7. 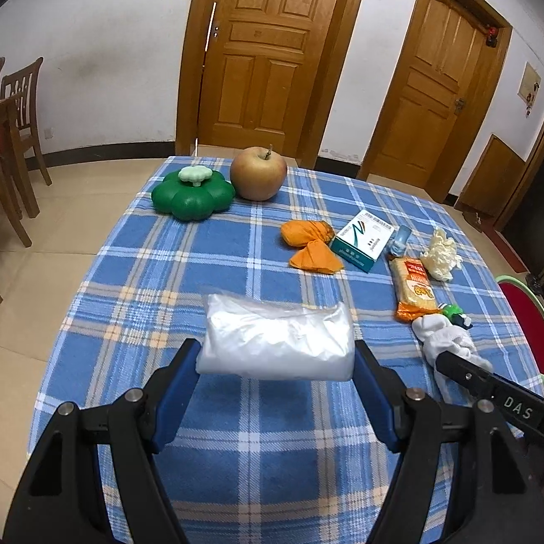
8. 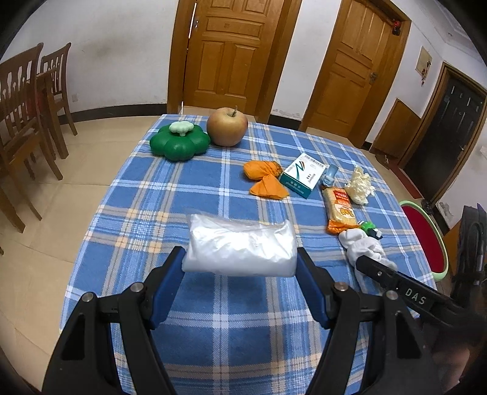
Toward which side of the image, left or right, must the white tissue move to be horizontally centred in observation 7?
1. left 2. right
1
